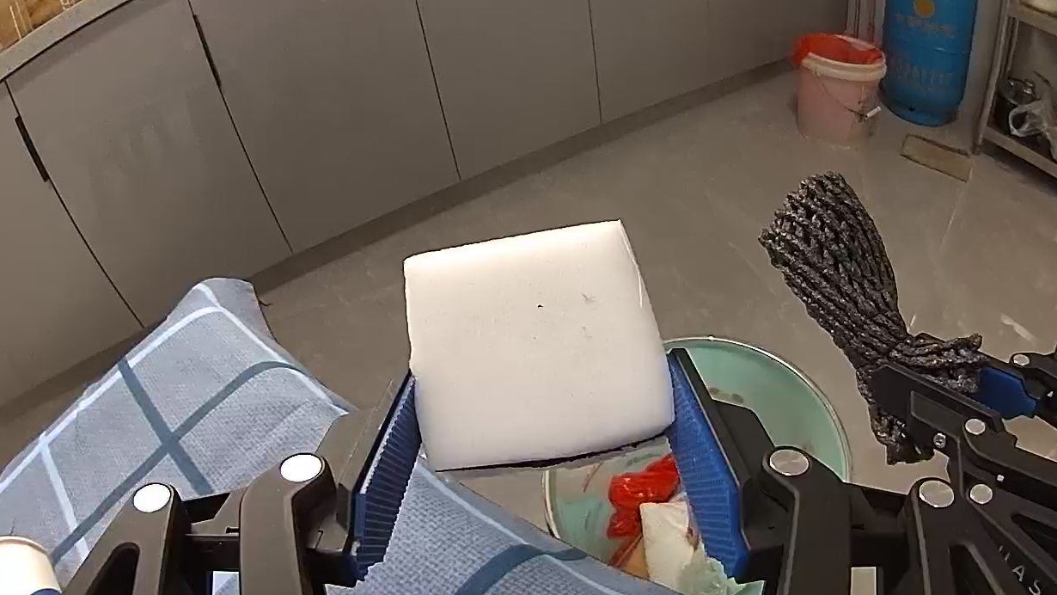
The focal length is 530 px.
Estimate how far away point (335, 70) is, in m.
0.966
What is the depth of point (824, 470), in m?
0.071
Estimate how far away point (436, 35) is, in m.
1.038
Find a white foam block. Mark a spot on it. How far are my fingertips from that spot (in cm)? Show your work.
Where the fingertips would meet: at (537, 370), depth ≈ 13.1 cm
White foam block: at (537, 352), depth ≈ 11.2 cm
Forward = object depth − fingertip depth = 11.2 − 13.1 = -1.9 cm
Right of the fingertips ≈ 0.0 cm
Down from the fingertips ≈ -0.9 cm
Distance = √(forward² + right² + down²) = √((-1.9)² + 0.0² + (-0.9)²) = 2.1 cm
